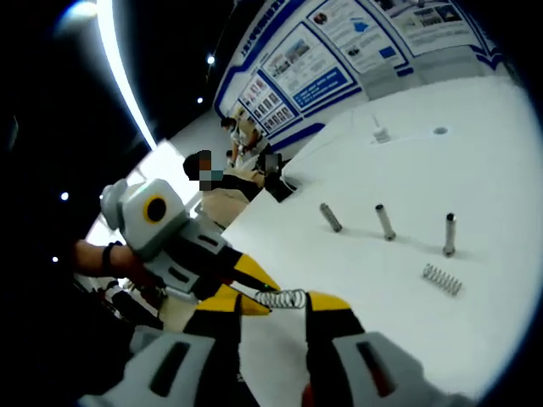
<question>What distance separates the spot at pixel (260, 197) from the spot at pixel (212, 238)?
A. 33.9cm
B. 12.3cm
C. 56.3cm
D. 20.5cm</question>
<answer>C</answer>
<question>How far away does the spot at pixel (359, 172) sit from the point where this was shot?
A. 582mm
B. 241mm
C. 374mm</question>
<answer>C</answer>
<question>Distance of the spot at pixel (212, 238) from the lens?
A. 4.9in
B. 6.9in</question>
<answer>B</answer>
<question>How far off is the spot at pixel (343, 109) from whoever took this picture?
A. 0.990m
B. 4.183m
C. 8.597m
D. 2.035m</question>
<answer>D</answer>
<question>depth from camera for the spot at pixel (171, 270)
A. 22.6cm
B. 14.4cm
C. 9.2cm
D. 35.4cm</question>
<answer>B</answer>
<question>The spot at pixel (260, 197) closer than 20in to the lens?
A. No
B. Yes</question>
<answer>A</answer>
